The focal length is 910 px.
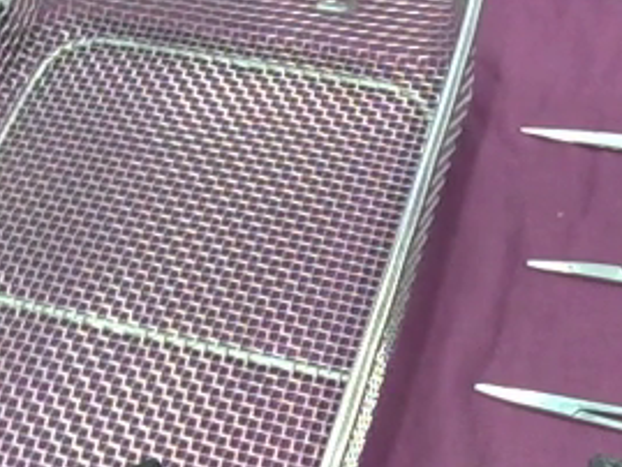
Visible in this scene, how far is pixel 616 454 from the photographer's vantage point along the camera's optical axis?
1.132 ft

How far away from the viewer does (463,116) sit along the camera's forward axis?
43.2 centimetres

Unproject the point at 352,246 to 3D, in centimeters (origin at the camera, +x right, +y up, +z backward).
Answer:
(2.0, -0.6, -41.6)

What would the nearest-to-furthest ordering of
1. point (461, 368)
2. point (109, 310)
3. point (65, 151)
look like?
1. point (461, 368)
2. point (109, 310)
3. point (65, 151)

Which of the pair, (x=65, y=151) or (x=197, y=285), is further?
(x=65, y=151)

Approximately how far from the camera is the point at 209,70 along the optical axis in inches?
19.09

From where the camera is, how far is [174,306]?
1.364 feet

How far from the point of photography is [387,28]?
44.3 centimetres

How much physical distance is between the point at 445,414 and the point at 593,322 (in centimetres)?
7.7

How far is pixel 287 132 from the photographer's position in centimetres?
45.5

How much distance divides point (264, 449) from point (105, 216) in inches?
5.67

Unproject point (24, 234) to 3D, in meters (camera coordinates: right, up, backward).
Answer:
(-0.133, -0.002, -0.447)

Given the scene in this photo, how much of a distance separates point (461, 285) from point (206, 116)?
158mm

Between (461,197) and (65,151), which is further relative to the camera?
(65,151)

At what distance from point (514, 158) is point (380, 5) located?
0.305 feet

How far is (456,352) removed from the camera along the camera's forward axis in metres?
0.378

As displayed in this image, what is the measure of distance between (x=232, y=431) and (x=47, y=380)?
8.7 cm

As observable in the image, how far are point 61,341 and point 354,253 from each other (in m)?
0.135

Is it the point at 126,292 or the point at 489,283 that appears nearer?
the point at 489,283

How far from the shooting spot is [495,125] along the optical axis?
1.440 feet

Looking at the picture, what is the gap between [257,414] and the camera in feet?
1.254

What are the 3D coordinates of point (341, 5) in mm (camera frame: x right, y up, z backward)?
(15, 104, -442)

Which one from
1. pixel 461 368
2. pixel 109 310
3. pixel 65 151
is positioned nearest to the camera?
pixel 461 368
